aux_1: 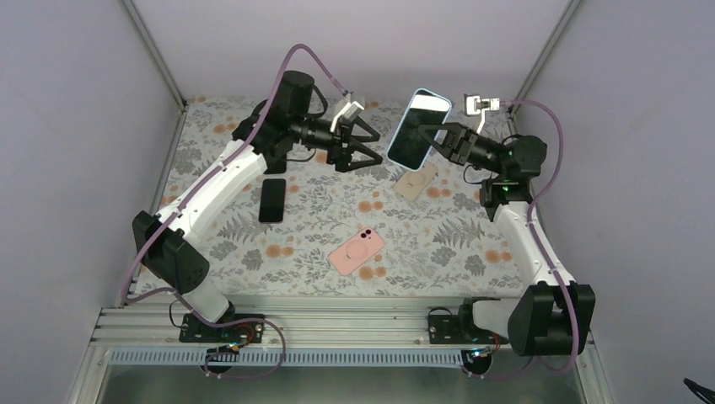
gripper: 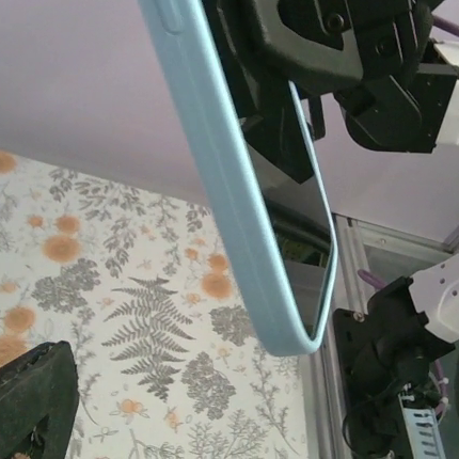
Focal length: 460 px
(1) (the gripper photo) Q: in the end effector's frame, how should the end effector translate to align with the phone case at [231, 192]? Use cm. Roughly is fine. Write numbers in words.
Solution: One centimetre left, three centimetres up
